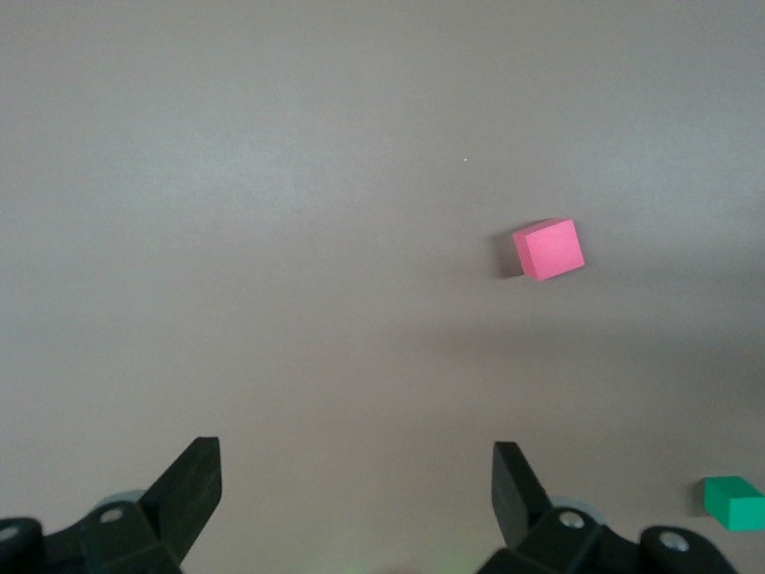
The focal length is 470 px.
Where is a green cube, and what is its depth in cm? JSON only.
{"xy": [735, 502], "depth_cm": 62.2}
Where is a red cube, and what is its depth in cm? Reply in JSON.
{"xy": [550, 250], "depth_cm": 55.7}
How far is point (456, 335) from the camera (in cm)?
63.9
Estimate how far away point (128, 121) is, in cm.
59.7
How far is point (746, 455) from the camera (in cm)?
66.4
